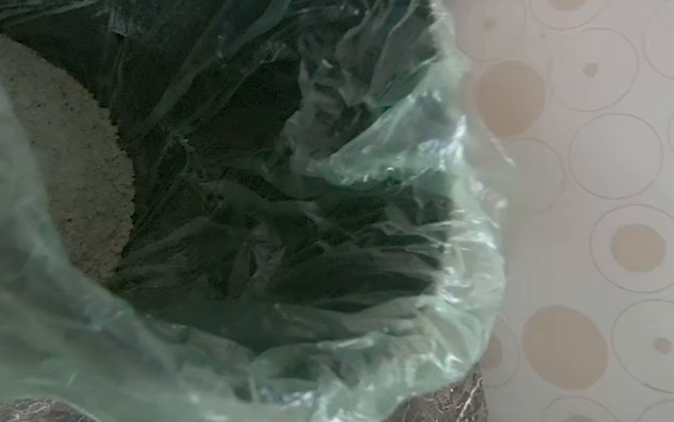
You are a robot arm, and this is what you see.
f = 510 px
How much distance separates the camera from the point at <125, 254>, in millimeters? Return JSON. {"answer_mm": 320}
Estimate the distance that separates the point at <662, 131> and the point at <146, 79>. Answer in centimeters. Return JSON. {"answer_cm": 64.8}
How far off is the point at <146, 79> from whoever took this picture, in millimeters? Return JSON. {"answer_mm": 299}
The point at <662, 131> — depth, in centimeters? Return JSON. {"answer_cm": 68.7}
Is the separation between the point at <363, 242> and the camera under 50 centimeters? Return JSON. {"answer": true}
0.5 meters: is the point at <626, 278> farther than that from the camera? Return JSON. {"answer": true}
